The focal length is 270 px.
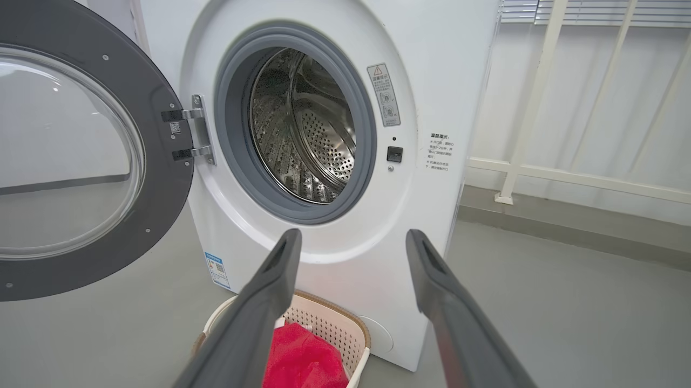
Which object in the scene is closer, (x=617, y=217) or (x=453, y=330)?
(x=453, y=330)

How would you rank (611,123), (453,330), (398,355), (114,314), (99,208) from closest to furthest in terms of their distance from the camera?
1. (453,330)
2. (99,208)
3. (398,355)
4. (114,314)
5. (611,123)

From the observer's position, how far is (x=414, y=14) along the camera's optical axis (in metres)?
0.301

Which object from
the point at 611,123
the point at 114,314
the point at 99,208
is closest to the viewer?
the point at 99,208

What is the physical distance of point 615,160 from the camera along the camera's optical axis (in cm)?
106.5

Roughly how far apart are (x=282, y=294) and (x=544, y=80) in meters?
1.265

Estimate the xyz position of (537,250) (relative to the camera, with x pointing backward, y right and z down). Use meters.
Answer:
(-1.020, 0.757, 0.138)

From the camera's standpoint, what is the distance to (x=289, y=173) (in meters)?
0.823

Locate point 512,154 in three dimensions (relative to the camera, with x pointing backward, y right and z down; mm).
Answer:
(-1217, 779, -285)

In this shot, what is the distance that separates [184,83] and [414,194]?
500 mm

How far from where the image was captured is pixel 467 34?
28.7cm

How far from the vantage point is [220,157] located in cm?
57.6

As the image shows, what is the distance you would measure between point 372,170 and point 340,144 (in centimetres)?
45.3

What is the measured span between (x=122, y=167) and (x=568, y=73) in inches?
59.66

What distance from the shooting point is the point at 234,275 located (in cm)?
71.8

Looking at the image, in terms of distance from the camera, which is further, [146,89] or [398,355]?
[398,355]

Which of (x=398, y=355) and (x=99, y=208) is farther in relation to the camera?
(x=398, y=355)

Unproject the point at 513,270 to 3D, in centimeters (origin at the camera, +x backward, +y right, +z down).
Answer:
(-91.3, 59.0, 19.3)

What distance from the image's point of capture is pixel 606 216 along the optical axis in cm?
111.5

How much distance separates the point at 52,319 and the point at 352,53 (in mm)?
1023

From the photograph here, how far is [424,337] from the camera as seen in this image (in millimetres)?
503

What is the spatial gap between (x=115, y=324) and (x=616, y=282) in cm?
154.8

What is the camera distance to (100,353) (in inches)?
23.85
